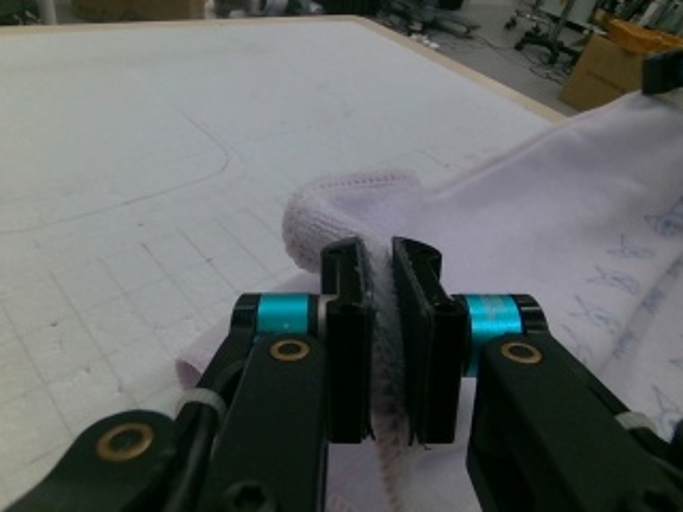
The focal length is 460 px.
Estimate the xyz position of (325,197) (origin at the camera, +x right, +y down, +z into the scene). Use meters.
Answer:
(-0.005, -0.019, 0.152)

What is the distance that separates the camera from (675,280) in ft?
0.961

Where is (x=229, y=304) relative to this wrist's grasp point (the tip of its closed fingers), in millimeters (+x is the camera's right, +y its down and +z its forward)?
(-55, 13, 85)

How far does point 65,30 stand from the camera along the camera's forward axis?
0.373 metres

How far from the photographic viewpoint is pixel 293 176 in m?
0.285

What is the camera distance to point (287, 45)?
1.503 ft

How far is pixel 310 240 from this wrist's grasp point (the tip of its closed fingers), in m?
0.030

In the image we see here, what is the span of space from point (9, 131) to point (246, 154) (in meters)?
0.132

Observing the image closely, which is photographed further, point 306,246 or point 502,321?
point 306,246

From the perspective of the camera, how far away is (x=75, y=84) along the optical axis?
309 mm

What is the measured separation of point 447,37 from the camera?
316.2 centimetres

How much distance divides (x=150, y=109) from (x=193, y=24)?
7.57 inches

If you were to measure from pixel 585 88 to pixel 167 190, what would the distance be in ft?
9.298

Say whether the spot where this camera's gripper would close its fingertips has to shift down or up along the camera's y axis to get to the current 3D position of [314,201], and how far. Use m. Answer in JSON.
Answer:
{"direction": "up", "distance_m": 0.025}

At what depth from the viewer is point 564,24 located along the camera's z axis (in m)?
3.736

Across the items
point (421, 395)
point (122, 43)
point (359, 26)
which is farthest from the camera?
point (359, 26)

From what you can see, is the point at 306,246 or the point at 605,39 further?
the point at 605,39

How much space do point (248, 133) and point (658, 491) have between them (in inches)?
11.85

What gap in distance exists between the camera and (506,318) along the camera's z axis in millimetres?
82

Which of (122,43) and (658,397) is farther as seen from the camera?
(122,43)

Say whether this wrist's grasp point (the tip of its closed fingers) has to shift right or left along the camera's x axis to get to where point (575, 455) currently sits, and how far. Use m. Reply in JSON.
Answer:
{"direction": "right", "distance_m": 0.019}

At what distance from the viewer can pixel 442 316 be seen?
0.078m

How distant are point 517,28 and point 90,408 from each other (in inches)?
173.38

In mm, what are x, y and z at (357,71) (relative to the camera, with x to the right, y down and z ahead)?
(15, -179, 448)

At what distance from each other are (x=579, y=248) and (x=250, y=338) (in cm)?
21.8

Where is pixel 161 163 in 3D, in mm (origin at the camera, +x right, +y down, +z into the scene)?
(-104, -54, 264)

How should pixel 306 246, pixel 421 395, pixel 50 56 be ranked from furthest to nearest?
pixel 50 56
pixel 306 246
pixel 421 395
